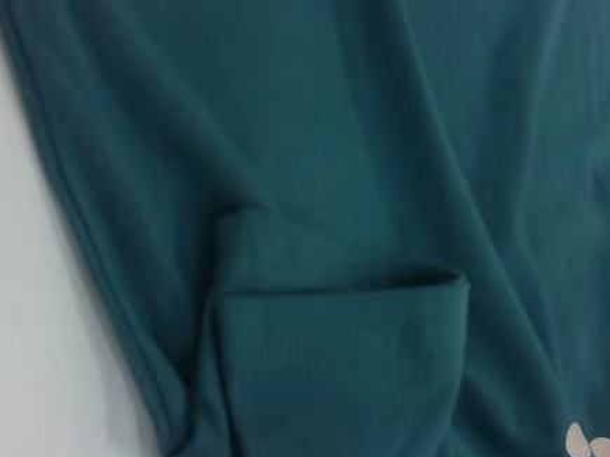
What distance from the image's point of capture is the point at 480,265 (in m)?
0.310

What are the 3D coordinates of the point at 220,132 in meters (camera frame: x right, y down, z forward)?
(-0.025, -0.028, 0.252)

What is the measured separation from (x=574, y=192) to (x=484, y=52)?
3.10 inches

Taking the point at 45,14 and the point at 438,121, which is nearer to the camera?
the point at 45,14

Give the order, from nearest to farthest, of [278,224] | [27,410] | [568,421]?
[27,410] → [278,224] → [568,421]

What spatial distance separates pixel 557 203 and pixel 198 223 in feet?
0.669

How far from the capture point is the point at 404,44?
1.052 ft

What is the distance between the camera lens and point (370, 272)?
11.27 inches

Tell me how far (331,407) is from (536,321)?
12.9 centimetres

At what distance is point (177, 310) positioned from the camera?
0.229 metres

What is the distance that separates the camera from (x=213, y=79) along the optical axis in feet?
0.870

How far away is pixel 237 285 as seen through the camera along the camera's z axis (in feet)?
0.800

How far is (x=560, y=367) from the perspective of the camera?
13.75 inches

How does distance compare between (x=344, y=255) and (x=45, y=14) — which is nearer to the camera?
(x=45, y=14)

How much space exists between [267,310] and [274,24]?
0.105m

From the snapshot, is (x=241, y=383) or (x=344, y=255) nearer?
(x=241, y=383)

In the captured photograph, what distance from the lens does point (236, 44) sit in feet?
0.907

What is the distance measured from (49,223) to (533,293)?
20.6 cm

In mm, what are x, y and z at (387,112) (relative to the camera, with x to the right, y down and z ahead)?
(30, -42, 316)

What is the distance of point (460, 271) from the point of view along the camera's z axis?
1.008 ft

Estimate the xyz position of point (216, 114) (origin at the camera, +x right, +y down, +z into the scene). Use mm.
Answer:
(-27, -35, 262)

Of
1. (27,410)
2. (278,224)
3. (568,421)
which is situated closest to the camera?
(27,410)

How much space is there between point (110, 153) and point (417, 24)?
166 mm
